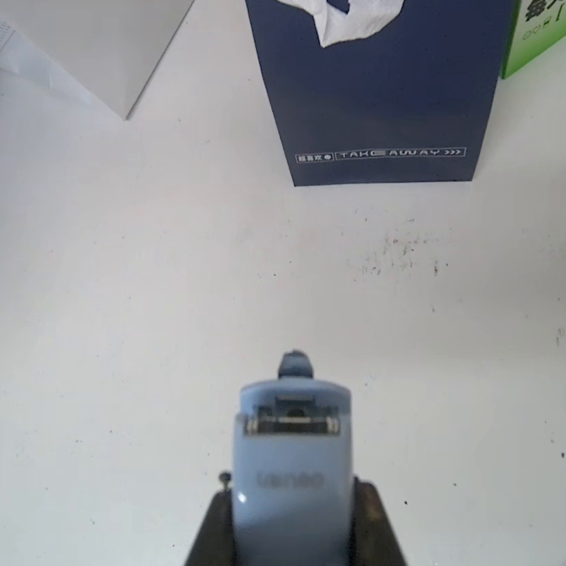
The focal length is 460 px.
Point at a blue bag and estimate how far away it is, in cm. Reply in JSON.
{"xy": [380, 80], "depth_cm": 24.9}
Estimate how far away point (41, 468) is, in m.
0.309
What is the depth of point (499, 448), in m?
0.257
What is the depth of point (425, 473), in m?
0.261
